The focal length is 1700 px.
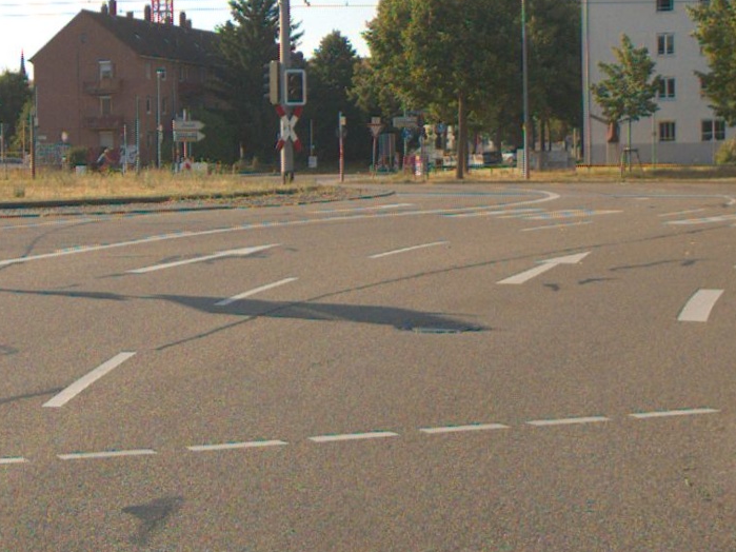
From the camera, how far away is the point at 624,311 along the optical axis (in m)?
15.8

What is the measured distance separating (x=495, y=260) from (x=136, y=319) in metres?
7.48

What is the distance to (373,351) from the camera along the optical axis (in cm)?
1285

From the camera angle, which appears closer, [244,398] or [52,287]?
[244,398]

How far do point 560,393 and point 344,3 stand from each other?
1708 inches

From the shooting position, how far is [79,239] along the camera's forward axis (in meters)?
25.2

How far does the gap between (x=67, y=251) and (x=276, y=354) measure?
11.2 meters

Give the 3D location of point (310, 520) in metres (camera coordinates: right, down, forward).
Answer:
(-0.24, 0.96, 7.11)

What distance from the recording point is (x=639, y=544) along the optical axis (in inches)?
274

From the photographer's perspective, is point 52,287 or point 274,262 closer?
point 52,287

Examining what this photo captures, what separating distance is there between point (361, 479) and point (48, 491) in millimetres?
1457

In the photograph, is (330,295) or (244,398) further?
(330,295)

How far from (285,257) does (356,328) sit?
298 inches

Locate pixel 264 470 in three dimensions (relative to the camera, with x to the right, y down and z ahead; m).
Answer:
(-0.49, 0.88, 8.17)

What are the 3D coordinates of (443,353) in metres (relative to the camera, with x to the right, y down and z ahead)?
(0.54, 0.53, 12.72)

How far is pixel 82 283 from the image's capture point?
18.1 metres

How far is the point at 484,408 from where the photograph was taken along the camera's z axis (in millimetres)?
10237

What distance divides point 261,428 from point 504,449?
1321 mm

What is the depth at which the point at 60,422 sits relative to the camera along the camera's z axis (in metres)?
9.39

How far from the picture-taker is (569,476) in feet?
27.1

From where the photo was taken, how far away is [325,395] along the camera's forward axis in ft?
34.6

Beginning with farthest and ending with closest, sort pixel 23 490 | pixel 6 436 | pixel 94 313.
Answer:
1. pixel 94 313
2. pixel 6 436
3. pixel 23 490

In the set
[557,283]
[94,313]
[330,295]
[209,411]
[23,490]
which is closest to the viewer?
[23,490]
